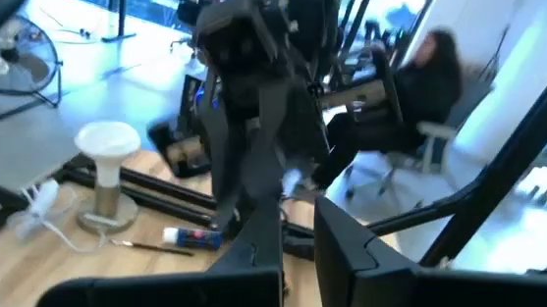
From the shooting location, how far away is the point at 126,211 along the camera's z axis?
57.1cm

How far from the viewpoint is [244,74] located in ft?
0.738

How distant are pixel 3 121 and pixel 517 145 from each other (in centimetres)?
261.0

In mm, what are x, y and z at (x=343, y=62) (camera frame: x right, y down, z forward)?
(44, -58, 202)

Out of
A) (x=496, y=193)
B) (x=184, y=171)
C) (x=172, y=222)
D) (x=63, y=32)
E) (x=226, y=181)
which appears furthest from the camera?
(x=63, y=32)

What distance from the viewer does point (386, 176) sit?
2.819 metres

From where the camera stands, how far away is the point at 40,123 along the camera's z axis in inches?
82.79

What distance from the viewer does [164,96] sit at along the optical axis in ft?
9.891

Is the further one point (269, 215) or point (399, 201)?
point (399, 201)

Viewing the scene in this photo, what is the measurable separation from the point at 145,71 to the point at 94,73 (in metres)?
0.548

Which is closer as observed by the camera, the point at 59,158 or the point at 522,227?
the point at 59,158

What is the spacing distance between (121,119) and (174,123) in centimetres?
247.3

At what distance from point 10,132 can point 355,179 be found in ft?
7.958

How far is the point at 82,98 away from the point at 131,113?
0.406 m

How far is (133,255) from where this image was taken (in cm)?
51.3

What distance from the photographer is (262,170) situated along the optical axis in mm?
171

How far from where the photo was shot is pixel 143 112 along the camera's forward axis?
8.642 feet

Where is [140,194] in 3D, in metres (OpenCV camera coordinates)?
(-0.262, 0.081, 0.622)

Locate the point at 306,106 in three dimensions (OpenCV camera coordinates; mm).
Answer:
(21, -29, 200)

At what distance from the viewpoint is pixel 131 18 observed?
388.9cm

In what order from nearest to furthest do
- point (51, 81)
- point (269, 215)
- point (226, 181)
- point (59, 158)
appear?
point (269, 215) → point (226, 181) → point (59, 158) → point (51, 81)

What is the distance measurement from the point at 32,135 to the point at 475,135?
413.9 cm
